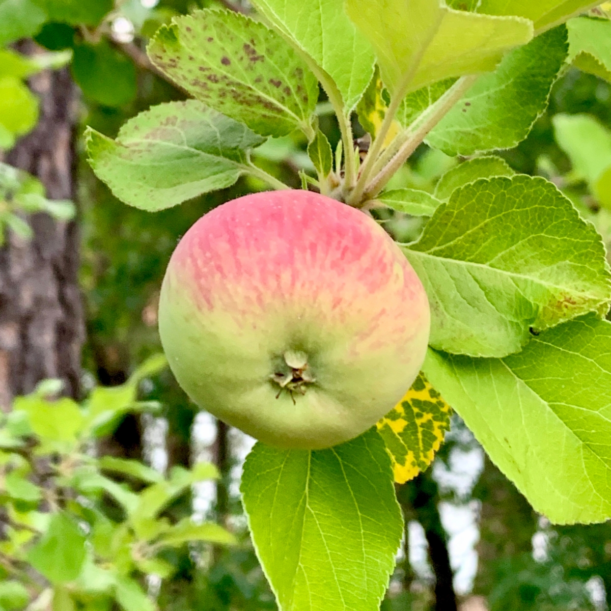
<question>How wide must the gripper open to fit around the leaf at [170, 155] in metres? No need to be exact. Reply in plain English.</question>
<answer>I'd say 0.03 m.</answer>
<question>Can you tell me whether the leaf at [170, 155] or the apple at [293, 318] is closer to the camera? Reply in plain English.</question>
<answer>The apple is nearer.</answer>
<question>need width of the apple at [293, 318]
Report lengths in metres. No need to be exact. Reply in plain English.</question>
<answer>I'd say 0.06 m.</answer>
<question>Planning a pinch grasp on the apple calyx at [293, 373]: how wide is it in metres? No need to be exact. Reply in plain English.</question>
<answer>Best guess: 0.01 m.</answer>
